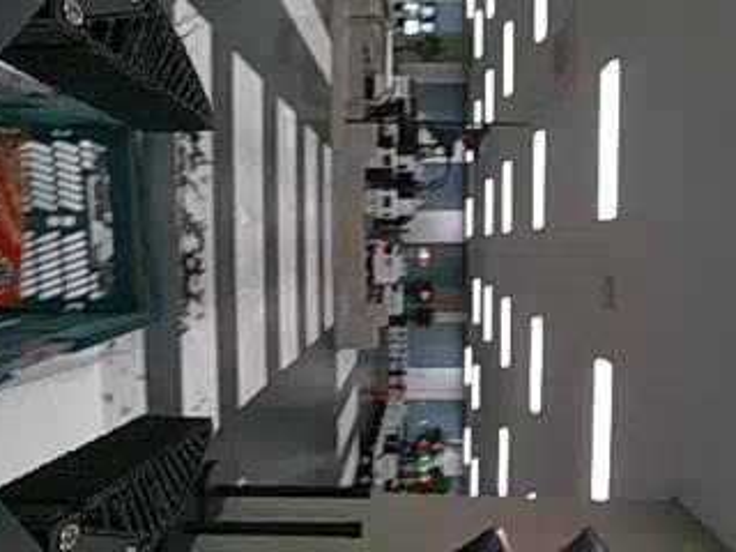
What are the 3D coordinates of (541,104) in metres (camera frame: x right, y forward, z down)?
(2.225, 6.235, -2.198)

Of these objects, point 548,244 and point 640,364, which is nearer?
point 640,364

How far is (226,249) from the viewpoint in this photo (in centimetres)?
302.1

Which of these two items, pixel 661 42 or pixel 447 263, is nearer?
pixel 661 42

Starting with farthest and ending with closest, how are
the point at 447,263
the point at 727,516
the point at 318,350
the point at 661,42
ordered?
the point at 447,263 > the point at 318,350 > the point at 661,42 > the point at 727,516

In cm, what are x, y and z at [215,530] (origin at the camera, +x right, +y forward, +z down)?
(-70.8, 235.8, 118.5)

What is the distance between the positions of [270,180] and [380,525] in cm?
250.9

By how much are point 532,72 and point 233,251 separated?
5408mm

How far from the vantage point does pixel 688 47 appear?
2.771 m

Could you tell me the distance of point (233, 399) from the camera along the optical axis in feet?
10.325

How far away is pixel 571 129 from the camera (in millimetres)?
5023

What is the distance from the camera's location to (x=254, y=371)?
352.4 cm

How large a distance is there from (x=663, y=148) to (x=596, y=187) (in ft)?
4.043

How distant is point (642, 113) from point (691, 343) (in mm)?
1664

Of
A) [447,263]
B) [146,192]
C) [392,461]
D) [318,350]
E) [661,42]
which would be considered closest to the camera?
[146,192]

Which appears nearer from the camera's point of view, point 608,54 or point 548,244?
point 608,54

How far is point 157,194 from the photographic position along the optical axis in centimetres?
226.1

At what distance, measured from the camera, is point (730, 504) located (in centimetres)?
235.4

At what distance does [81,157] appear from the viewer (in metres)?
0.496

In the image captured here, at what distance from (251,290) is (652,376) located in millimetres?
2762

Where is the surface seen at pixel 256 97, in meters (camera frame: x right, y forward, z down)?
(-0.773, 3.519, -1.246)

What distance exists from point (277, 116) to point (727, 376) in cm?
349.2

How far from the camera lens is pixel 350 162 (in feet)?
23.655
